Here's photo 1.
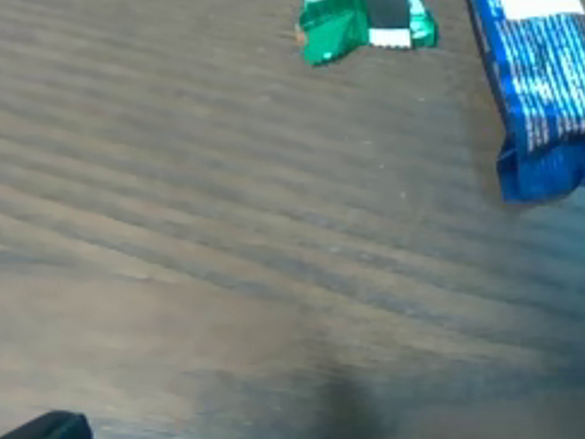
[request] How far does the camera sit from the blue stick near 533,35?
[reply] It's 7.7 inches away.
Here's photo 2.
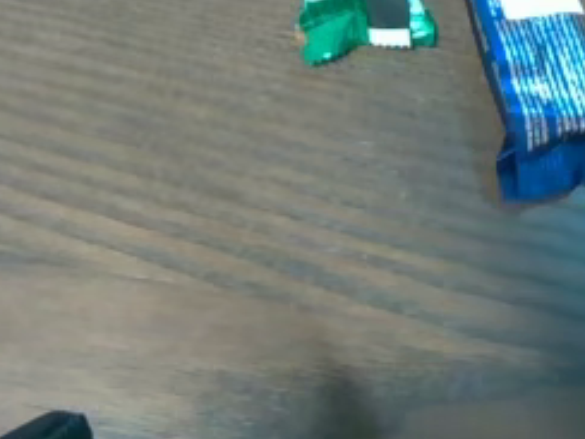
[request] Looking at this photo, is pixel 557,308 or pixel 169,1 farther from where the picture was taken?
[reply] Pixel 169,1 is further away.
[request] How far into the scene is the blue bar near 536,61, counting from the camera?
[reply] Depth: 7.5 inches.
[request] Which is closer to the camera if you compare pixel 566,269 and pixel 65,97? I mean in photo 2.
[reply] Pixel 566,269, by the look of it.
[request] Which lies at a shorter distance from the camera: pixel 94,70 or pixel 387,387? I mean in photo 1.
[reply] That's pixel 387,387.
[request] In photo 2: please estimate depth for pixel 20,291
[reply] Approximately 8.0 inches.
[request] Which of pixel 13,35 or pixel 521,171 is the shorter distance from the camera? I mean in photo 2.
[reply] Pixel 521,171 is in front.
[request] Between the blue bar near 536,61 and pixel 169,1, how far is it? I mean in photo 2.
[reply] Around 4.4 inches, point to point.
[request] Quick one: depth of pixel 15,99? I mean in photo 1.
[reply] I'd say 9.1 inches.
